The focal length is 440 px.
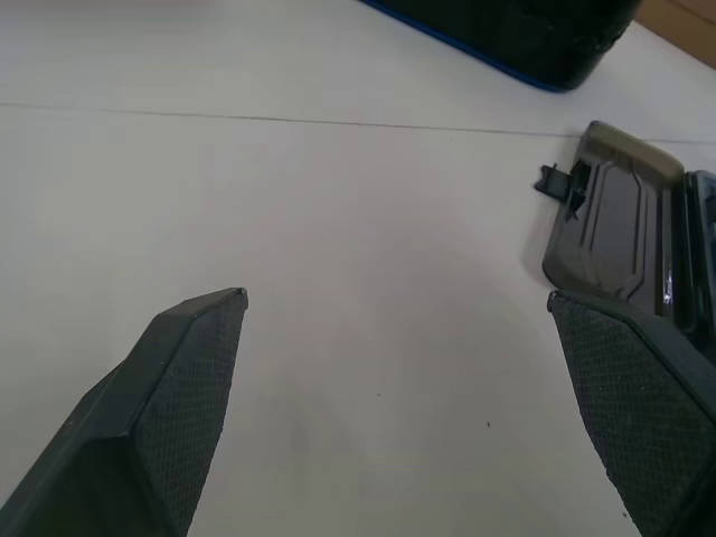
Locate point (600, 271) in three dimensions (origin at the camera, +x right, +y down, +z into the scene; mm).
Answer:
(138, 1, 249)

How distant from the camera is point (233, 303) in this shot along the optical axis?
0.10 metres

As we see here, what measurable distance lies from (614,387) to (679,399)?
0.59 inches

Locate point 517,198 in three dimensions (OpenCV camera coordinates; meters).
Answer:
(0.103, -0.046, 0.284)

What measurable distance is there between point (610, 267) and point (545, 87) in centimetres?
23.6

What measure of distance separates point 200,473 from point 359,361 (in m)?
0.10

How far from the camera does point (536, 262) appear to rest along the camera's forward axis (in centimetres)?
24.9

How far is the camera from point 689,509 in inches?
2.44

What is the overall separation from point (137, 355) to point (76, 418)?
1.1 centimetres

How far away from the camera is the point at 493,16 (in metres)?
0.39

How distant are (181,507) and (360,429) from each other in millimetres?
91

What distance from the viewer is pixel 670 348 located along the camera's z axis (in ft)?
0.22

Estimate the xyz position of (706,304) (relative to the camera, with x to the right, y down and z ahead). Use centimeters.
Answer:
(18.9, 1.9, 23.6)

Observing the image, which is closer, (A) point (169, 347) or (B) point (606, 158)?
(A) point (169, 347)

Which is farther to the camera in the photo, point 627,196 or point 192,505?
point 627,196

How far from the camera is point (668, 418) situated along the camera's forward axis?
0.210ft

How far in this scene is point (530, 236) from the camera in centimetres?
26.2

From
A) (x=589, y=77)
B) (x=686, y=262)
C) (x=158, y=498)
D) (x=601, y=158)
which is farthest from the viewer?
(x=589, y=77)

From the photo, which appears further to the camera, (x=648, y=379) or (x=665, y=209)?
(x=665, y=209)

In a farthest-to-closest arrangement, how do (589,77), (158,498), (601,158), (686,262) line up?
1. (589,77)
2. (601,158)
3. (686,262)
4. (158,498)

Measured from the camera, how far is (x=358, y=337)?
7.13 inches

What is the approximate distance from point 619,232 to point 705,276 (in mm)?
52

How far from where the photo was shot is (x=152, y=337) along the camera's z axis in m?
0.07
